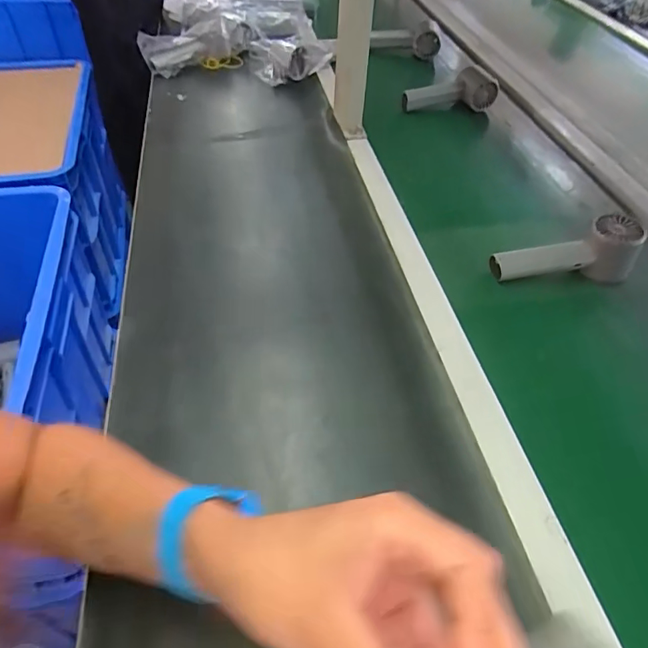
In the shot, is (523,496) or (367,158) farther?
(367,158)

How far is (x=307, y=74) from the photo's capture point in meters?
0.923

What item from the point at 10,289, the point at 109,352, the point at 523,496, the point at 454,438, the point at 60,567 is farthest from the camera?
the point at 109,352

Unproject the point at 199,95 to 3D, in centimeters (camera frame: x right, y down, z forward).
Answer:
(-22.1, -40.8, 85.6)

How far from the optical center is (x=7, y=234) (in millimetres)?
775

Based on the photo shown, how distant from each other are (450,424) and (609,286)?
26.9cm

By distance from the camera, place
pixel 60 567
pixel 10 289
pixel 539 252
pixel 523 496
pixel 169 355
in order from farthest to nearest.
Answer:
pixel 10 289, pixel 60 567, pixel 539 252, pixel 169 355, pixel 523 496

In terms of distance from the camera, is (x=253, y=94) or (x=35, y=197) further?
(x=253, y=94)

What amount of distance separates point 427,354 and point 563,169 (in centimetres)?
43.0

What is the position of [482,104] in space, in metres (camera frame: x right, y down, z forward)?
(0.277, -0.384, 0.840)

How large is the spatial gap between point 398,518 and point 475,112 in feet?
2.720

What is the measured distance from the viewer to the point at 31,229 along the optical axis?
2.522ft

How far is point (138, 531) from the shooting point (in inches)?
10.31

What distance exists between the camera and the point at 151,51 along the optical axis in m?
0.901

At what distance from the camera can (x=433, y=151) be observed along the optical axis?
89.8 centimetres

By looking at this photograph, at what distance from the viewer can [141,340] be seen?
0.495 meters

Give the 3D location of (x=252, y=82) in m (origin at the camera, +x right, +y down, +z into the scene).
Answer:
(-0.133, -0.449, 0.892)

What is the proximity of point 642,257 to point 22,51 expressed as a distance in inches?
65.07

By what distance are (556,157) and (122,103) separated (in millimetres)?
1135

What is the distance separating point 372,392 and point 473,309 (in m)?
0.168

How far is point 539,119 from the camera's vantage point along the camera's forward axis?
82.1cm

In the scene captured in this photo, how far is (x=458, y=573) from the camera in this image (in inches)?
7.13
